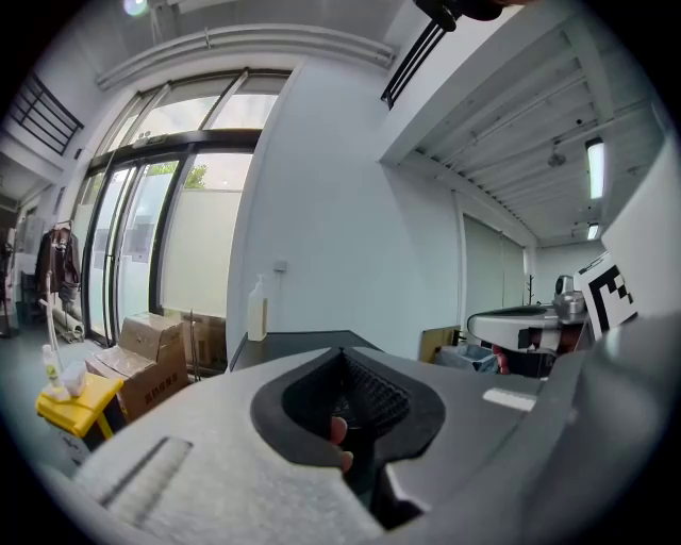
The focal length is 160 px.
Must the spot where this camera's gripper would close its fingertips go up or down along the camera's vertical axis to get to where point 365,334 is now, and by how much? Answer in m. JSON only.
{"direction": "down", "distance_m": 0.477}

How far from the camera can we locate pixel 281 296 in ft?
3.593

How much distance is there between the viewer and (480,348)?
1.282 meters

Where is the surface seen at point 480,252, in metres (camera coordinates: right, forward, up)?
(2.041, 1.886, 0.241)

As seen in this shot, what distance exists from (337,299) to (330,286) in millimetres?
113

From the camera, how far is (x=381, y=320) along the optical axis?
4.209ft

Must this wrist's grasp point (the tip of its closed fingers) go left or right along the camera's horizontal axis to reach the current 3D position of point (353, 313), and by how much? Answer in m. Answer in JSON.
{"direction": "right", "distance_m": 0.103}

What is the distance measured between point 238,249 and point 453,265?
206.2cm

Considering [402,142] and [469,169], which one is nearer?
[402,142]

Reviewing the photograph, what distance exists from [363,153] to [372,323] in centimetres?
156.3

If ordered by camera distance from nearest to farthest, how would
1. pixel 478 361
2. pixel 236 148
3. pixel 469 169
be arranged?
pixel 478 361, pixel 236 148, pixel 469 169

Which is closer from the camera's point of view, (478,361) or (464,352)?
(478,361)

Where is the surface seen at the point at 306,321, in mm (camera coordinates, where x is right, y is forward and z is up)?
(-238, 1129, -385)

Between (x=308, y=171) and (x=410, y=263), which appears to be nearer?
(x=308, y=171)

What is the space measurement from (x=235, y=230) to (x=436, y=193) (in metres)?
2.033

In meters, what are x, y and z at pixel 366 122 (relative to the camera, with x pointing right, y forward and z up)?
(0.298, 1.399, 1.624)

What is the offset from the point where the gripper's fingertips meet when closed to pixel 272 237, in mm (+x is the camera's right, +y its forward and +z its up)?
(-489, 991, 282)

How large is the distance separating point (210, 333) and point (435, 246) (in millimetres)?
2437

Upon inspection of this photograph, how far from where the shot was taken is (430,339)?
138.7 cm

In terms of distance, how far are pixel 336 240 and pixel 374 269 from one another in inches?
15.22

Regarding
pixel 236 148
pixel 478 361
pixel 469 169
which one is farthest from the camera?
pixel 469 169

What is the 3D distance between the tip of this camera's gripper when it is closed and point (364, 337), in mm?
1246

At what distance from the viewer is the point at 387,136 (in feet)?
3.966

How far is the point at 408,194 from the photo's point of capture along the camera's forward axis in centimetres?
145.3

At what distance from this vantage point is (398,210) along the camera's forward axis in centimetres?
140.4

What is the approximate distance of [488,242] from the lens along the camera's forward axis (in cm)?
199.6

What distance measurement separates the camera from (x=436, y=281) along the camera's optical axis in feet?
4.863
